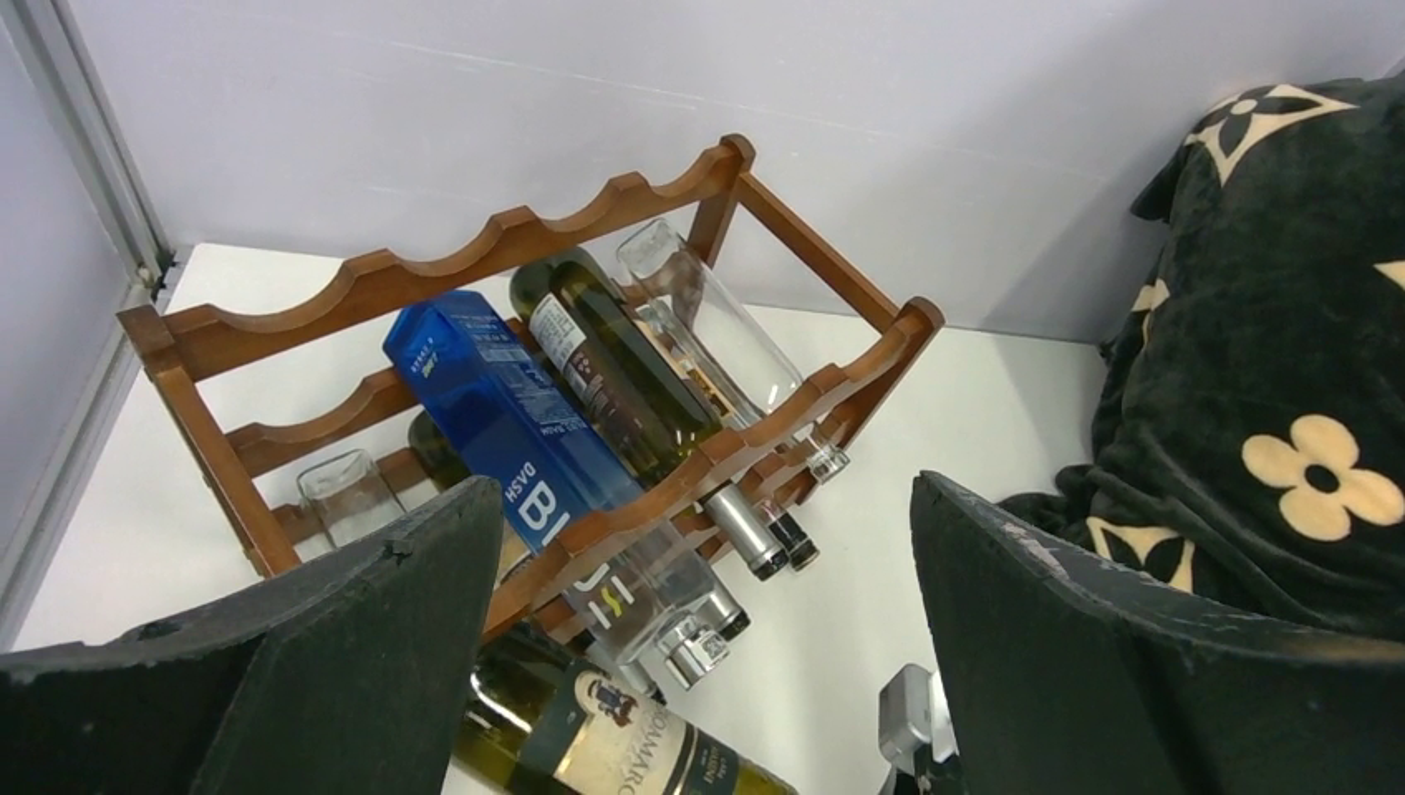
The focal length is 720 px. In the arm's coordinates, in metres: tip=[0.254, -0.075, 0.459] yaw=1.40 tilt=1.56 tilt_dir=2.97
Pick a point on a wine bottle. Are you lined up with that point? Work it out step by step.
Wine bottle: pixel (564, 732)
Going straight down, the gripper lands at: (570, 755)
Error right in the picture ≈ -0.005 m
Error up in the picture ≈ 0.009 m
Picture right, in the arm's axes = (cos(yaw), sin(yaw)) = (cos(1.40), sin(1.40)) = (0.170, 0.985)
Picture up, in the arm's axes = (-sin(yaw), cos(yaw)) = (-0.985, 0.170)
Move = error right × picture right + error up × picture up = -0.005 × (0.170, 0.985) + 0.009 × (-0.985, 0.170) = (-0.010, -0.003) m
Target = tip + move = (0.254, -0.075) + (-0.010, -0.003) = (0.244, -0.078) m
Length of the move = √((-0.010)² + (-0.003)²) = 0.010 m
Lined up (within 0.02 m)? 0.010 < 0.02, so yes
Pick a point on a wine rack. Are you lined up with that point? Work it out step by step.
Wine rack: pixel (202, 340)
Going straight down, the gripper lands at: (570, 755)
Error right in the picture ≈ -0.207 m
Error up in the picture ≈ 0.166 m
Picture right, in the arm's axes = (cos(yaw), sin(yaw)) = (cos(1.40), sin(1.40)) = (0.170, 0.985)
Picture up, in the arm's axes = (-sin(yaw), cos(yaw)) = (-0.985, 0.170)
Move = error right × picture right + error up × picture up = -0.207 × (0.170, 0.985) + 0.166 × (-0.985, 0.170) = (-0.199, -0.176) m
Target = tip + move = (0.254, -0.075) + (-0.199, -0.176) = (0.055, -0.251) m
Length of the move = √((-0.199)² + (-0.176)²) = 0.266 m
Lined up (within 0.02 m)? 0.266 ≥ 0.02, so no
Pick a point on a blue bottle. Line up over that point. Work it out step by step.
Blue bottle: pixel (524, 439)
Going straight down, the gripper lands at: (570, 755)
Error right in the picture ≈ -0.048 m
Error up in the picture ≈ 0.173 m
Picture right, in the arm's axes = (cos(yaw), sin(yaw)) = (cos(1.40), sin(1.40)) = (0.170, 0.985)
Picture up, in the arm's axes = (-sin(yaw), cos(yaw)) = (-0.985, 0.170)
Move = error right × picture right + error up × picture up = -0.048 × (0.170, 0.985) + 0.173 × (-0.985, 0.170) = (-0.179, -0.018) m
Target = tip + move = (0.254, -0.075) + (-0.179, -0.018) = (0.075, -0.093) m
Length of the move = √((-0.179)² + (-0.018)²) = 0.180 m
Lined up to begin with (within 0.02 m)? 0.180 ≥ 0.02, so no
